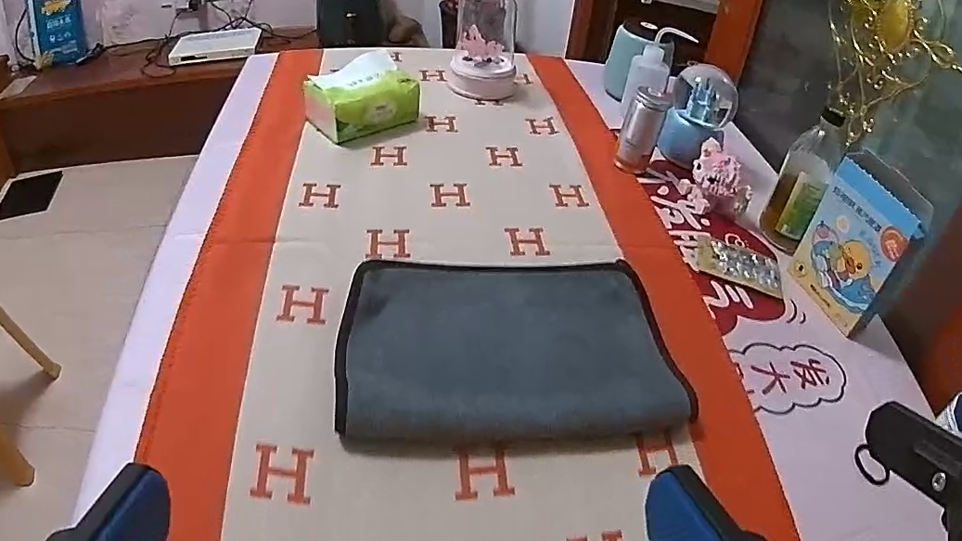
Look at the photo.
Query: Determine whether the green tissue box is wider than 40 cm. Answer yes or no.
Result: no
